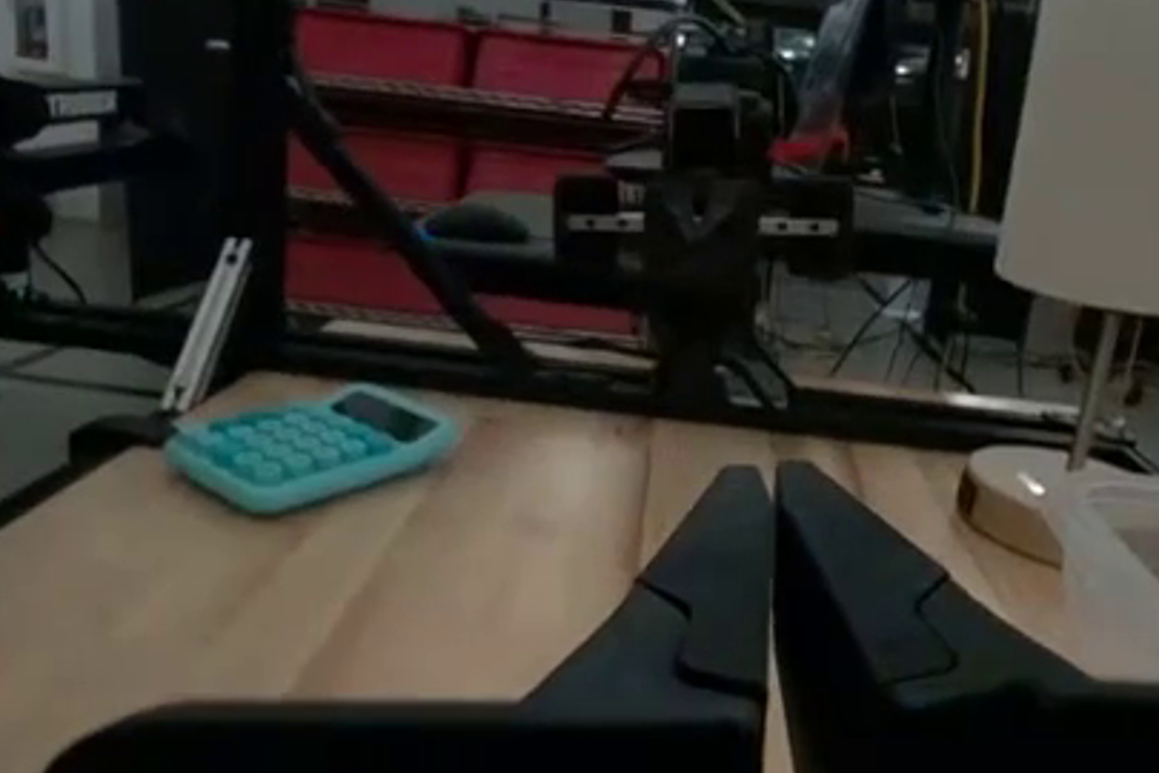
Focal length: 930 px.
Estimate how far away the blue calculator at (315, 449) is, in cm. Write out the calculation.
True size: about 16.8 cm
Edge pixels: (183, 476), (458, 421)
Size in the image = sqrt((458 - 183)^2 + (476 - 421)^2) = 280 px
Distance = focal length * true size / size in the image = 930 * 16.8 / 280 = 55.8 cm
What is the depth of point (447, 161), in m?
2.746
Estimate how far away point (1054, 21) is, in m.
0.553
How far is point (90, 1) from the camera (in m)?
3.610
